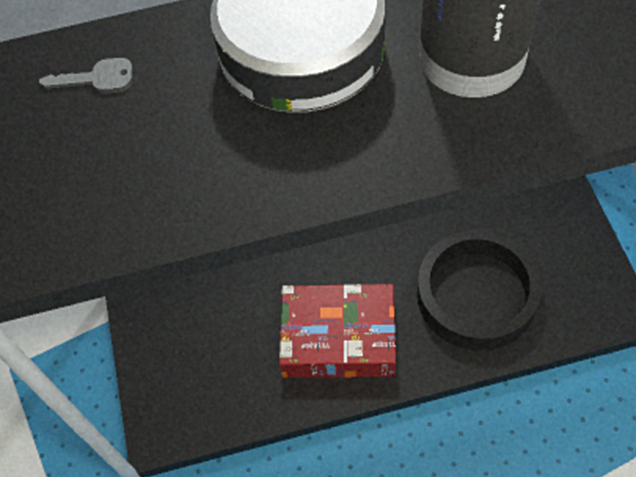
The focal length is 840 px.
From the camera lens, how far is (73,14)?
199.8cm

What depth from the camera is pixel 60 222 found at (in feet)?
1.290

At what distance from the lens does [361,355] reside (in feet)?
2.031

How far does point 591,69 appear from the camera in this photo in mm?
419

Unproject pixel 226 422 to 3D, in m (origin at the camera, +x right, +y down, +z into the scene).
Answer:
(-0.068, 0.138, 0.629)

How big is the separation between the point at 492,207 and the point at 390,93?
0.313 meters

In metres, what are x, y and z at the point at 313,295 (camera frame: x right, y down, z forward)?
(-0.004, 0.044, 0.646)

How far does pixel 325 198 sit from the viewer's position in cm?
39.1

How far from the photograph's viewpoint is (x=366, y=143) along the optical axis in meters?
0.405

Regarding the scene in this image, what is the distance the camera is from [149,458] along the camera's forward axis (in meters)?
0.619

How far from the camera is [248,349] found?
2.157 ft

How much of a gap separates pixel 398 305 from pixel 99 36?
32.5 centimetres

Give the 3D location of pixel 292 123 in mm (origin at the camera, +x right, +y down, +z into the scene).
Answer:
(-12, -57, 414)

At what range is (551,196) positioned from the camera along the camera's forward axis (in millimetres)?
710
